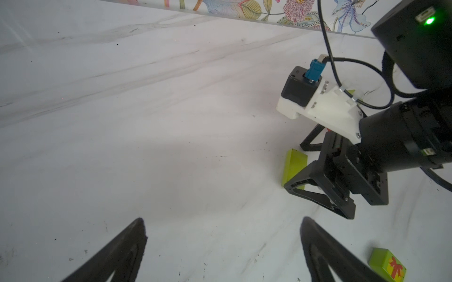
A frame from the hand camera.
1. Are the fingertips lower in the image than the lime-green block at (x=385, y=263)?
no
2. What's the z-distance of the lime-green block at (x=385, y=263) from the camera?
21.3 cm
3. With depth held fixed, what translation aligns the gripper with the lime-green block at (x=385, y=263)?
21.8 cm right, then 15.0 cm down
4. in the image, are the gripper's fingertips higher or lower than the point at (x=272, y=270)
higher
